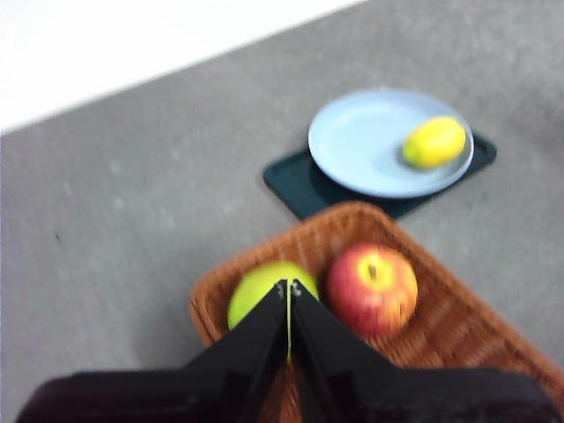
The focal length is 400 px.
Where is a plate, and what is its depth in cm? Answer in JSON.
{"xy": [357, 136], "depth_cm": 54.6}
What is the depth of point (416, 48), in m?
0.698
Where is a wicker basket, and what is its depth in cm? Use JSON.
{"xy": [453, 330], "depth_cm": 32.3}
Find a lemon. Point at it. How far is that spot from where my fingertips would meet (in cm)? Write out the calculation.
Where the fingertips would meet: pixel (291, 308), depth ≈ 12.3 cm
Lemon: pixel (437, 141), depth ≈ 45.8 cm
Ahead = object depth − fingertip depth = 45.8 − 12.3 = 33.5 cm
Right of the fingertips ≈ 16.9 cm
Down from the fingertips ≈ -11.0 cm
Straight-line distance = √(ahead² + right² + down²) = √(33.5² + 16.9² + (-11.0)²) = 39.1 cm
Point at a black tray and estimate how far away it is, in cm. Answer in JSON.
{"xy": [294, 176], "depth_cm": 50.6}
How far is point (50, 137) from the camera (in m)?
0.607
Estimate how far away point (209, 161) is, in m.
0.544
